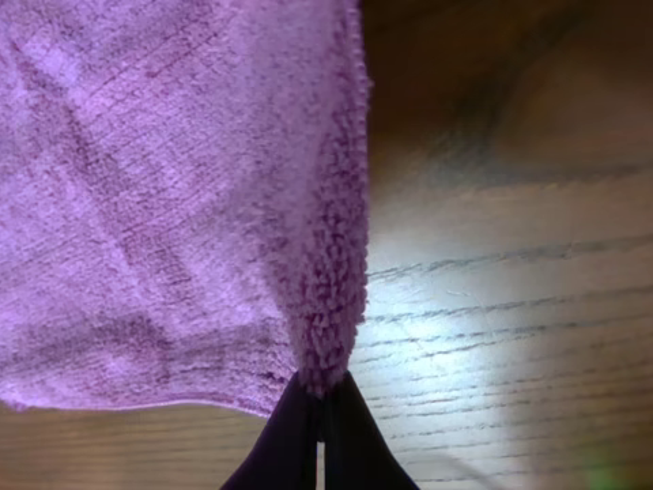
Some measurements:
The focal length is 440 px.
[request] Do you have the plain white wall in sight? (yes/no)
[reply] No.
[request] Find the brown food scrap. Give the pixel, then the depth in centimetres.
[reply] No brown food scrap in view, so I can't say.
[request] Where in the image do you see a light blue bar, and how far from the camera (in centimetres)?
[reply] I can't find the light blue bar in this picture.
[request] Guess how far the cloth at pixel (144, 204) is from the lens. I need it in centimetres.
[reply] It's roughly 16.7 centimeters from the lens.
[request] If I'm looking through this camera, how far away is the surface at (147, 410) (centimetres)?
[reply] 22.0 centimeters.
